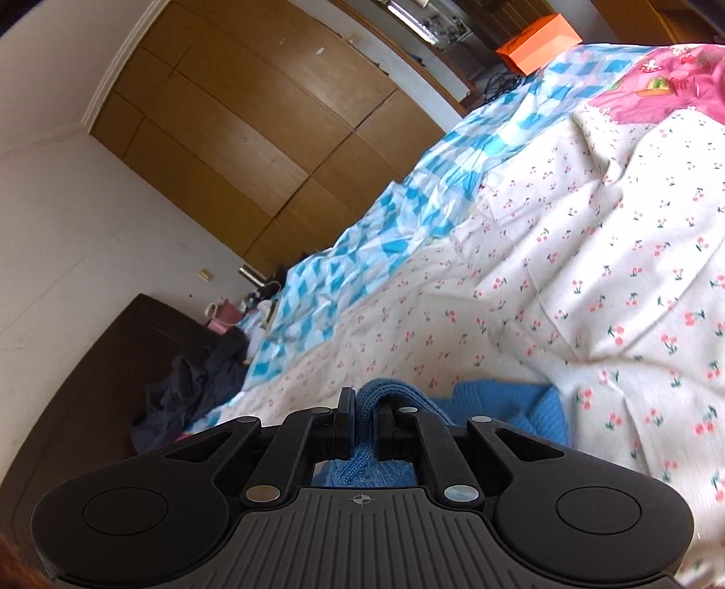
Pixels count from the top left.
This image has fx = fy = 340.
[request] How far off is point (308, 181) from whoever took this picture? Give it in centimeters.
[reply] 211.9 cm
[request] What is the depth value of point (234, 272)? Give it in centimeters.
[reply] 227.7 cm
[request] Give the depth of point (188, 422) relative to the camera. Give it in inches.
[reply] 34.9 in
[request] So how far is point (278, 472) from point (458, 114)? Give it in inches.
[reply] 109.1 in
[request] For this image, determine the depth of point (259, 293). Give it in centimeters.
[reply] 176.8 cm
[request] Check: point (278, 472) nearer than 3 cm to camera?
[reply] no
